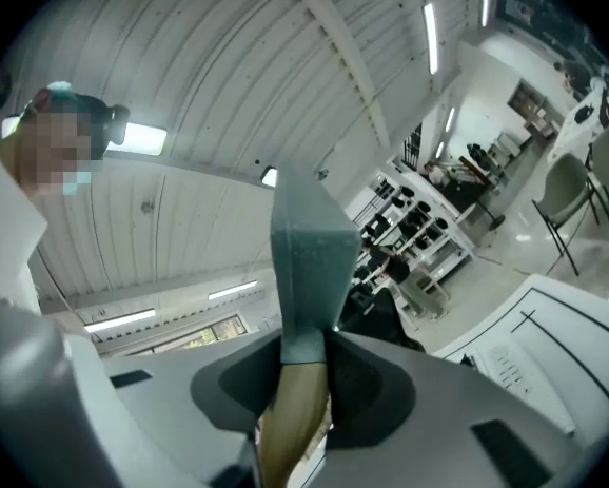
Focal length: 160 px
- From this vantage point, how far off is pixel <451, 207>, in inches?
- It's roughly 143.1 in from the lens.
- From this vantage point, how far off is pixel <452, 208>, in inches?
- It's roughly 142.5 in from the lens.
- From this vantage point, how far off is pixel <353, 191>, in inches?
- It's roughly 139.8 in from the lens.
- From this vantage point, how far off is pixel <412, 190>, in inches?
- It's roughly 104.3 in from the lens.
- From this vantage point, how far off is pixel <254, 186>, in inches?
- It's roughly 69.5 in from the lens.
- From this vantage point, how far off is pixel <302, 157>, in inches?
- It's roughly 85.5 in from the lens.
